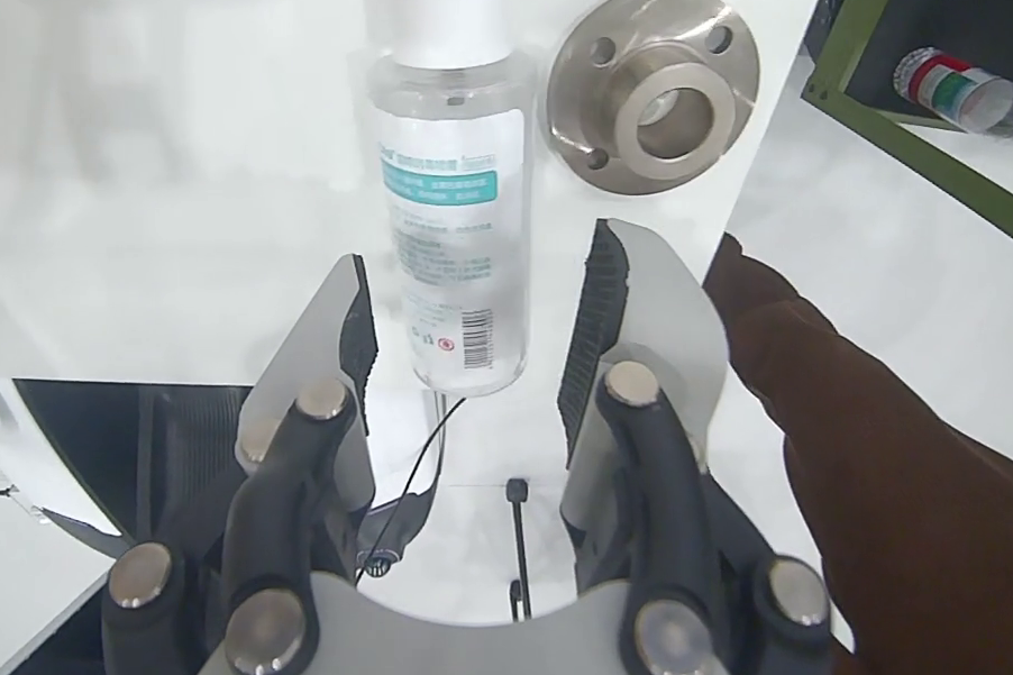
proximity winner the metal flange vs the bottle at pixel (x=954, y=89):
metal flange
the metal flange est. width (m):
0.056
